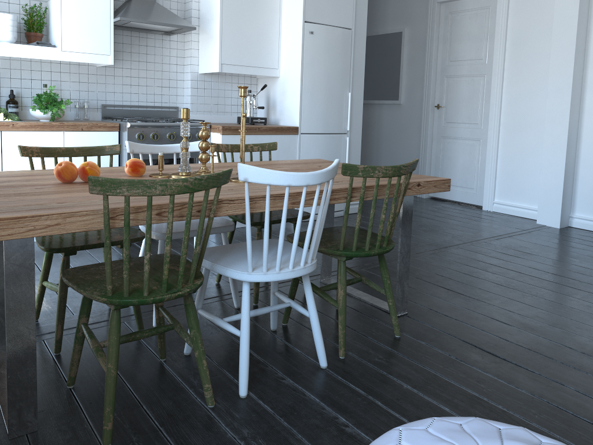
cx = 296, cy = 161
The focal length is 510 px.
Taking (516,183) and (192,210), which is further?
(516,183)

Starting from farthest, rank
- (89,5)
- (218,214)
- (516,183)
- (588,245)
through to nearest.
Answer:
(516,183) → (588,245) → (89,5) → (218,214)

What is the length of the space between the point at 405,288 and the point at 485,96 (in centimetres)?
367

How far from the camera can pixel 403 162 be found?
6.56m

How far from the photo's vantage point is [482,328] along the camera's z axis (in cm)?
248

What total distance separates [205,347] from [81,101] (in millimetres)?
2817

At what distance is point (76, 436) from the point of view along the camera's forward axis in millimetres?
1578

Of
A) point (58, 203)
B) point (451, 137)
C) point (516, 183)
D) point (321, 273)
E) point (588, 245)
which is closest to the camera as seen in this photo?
point (58, 203)

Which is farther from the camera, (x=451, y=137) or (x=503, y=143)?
(x=451, y=137)

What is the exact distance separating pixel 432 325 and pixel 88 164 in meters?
1.76

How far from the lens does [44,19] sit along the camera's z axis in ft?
13.2

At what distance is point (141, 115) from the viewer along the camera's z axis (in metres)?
4.55

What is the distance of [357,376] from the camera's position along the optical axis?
199cm

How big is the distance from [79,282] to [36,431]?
467mm

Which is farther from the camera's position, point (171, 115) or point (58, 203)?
point (171, 115)

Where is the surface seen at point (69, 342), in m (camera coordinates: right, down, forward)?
(-0.97, 0.78, 2.19)

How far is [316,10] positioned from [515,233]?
266 centimetres

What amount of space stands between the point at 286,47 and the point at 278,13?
336 millimetres

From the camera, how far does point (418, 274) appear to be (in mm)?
3280

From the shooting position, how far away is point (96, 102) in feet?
14.2

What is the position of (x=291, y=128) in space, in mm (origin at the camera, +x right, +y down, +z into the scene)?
(-44, -297, 4545)

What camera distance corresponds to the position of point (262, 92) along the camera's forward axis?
5056mm

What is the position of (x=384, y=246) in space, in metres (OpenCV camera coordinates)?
(0.39, 0.37, 2.24)
